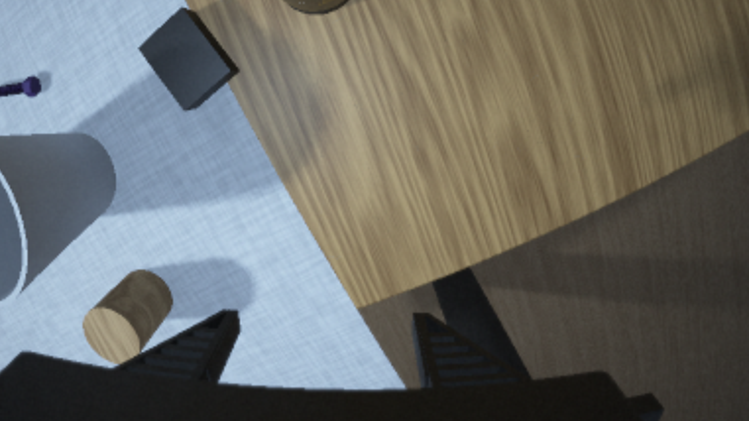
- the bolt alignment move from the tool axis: 8.9 inches left; 2.5 inches up
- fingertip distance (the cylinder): 7.0 inches
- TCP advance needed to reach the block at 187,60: 5.5 inches
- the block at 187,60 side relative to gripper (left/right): left
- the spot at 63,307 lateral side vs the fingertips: left
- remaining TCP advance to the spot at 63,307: 6.2 inches
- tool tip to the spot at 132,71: 8.7 inches
